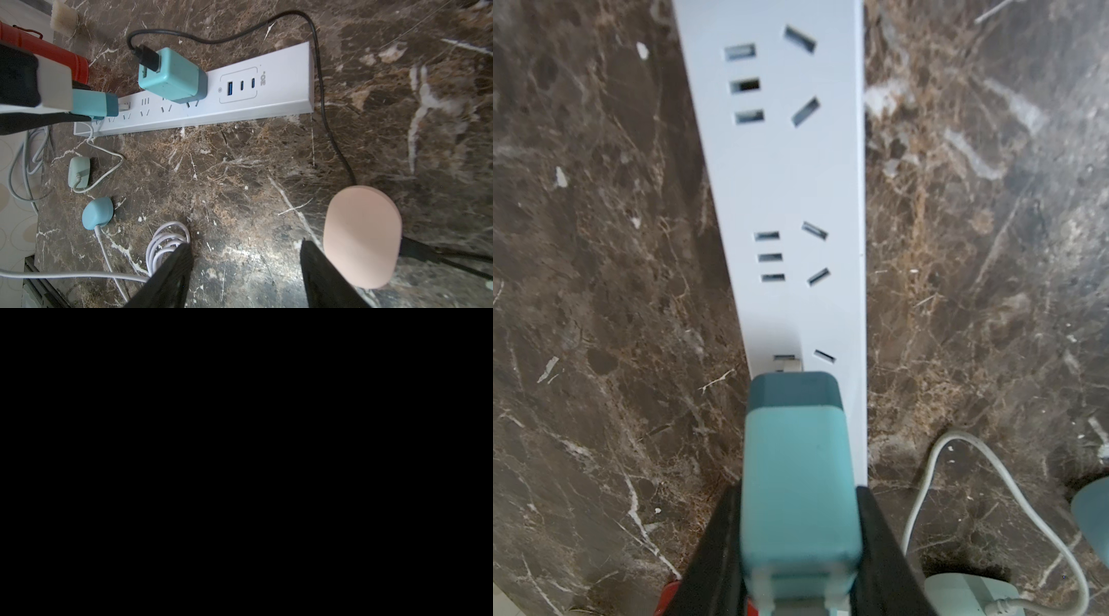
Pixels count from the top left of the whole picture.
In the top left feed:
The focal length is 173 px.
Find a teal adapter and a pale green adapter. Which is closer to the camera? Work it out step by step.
Teal adapter: pixel (93, 105), depth ~ 19.8 cm
Pale green adapter: pixel (79, 172), depth ~ 32.9 cm
Comparison: 19.8 < 32.9
Answer: teal adapter
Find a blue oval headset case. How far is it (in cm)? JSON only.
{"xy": [96, 212], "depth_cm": 28.2}
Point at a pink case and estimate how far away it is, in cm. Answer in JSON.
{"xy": [362, 238], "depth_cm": 10.8}
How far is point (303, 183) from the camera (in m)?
0.154
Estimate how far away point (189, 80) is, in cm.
15.0
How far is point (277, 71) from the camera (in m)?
0.138
